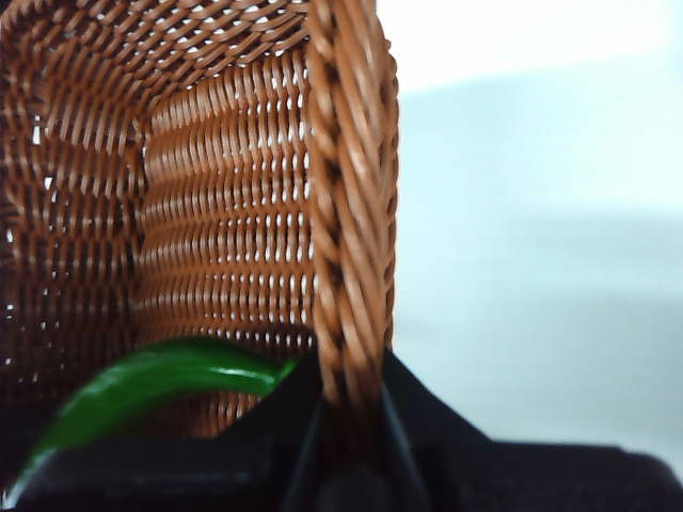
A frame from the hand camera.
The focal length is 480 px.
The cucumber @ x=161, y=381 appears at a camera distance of 0.160 m.
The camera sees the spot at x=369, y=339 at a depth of 0.093 m.
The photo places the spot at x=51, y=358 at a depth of 0.218 m.
